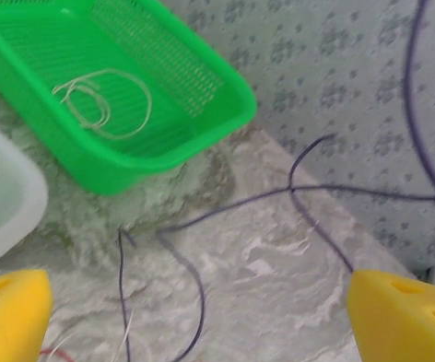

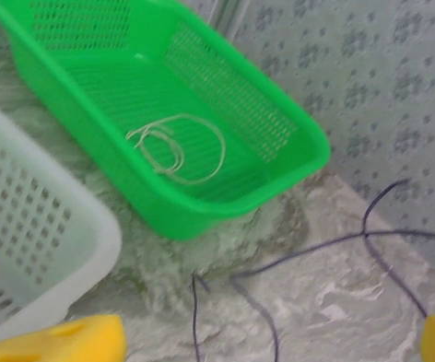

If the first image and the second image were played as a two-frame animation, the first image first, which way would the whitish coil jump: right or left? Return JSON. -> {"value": "right"}
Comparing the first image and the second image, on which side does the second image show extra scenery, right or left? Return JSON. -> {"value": "left"}
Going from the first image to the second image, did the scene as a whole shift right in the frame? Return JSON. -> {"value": "yes"}
